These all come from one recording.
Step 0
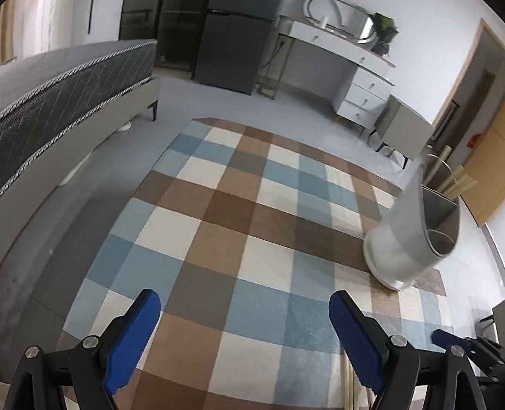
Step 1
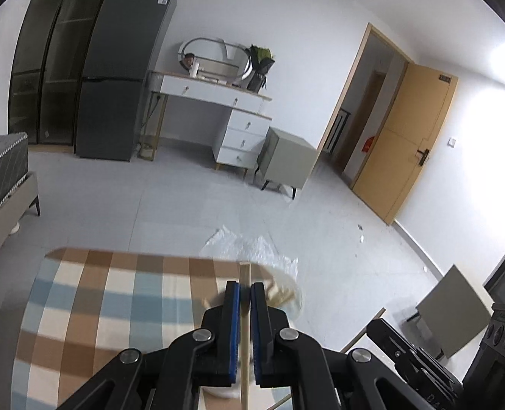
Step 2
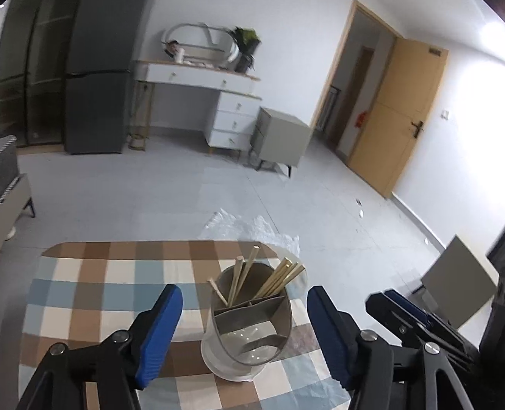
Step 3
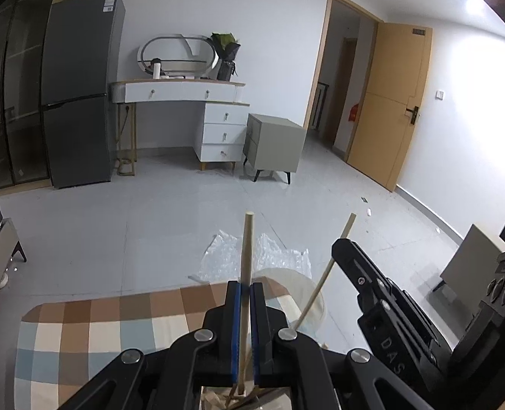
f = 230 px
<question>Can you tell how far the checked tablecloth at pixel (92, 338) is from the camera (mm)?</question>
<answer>288 millimetres</answer>
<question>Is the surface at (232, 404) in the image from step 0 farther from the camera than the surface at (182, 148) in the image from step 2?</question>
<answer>no</answer>
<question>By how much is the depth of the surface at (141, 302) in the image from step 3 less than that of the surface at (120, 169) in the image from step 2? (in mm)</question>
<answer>1020 millimetres</answer>
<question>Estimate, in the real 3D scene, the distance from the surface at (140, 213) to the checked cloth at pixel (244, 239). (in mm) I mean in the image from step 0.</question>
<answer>139 millimetres</answer>
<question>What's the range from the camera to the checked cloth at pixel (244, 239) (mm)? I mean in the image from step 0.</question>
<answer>292 millimetres</answer>
